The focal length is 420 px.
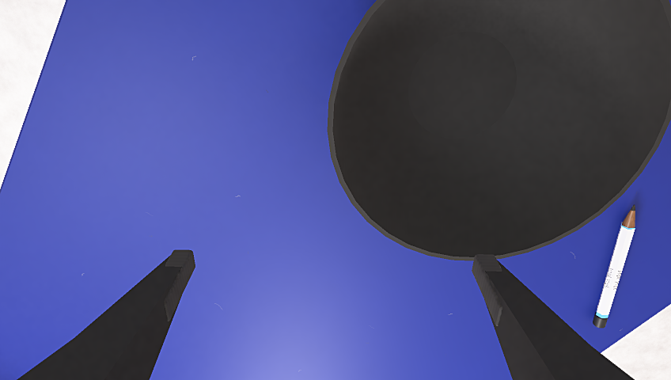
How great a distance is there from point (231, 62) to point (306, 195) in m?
0.115

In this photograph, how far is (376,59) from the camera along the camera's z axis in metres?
0.264

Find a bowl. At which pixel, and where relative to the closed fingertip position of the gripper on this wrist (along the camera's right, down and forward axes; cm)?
(497,117), offset (11.7, -7.9, 14.3)

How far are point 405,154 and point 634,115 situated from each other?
13.8 cm

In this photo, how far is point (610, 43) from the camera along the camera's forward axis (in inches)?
9.53

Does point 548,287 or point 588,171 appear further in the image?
point 548,287

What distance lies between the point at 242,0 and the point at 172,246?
0.209 metres

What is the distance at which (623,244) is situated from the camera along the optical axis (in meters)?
0.349

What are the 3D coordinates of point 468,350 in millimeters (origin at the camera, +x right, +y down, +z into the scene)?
(134, 161, 423)

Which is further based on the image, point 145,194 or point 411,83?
point 145,194

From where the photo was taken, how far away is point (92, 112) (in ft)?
0.993

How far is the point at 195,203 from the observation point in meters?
0.340

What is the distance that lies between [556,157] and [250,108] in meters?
0.215

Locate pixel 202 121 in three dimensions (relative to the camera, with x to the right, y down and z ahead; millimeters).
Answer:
(-97, -50, 306)

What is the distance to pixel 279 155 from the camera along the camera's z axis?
32.0 cm

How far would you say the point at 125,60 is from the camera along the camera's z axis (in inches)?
11.24

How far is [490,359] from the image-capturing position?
1.407 feet

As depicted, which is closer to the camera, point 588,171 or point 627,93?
point 627,93

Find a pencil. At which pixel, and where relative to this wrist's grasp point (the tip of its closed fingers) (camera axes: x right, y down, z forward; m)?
[615, 268], offset (0.241, 0.041, 0.203)
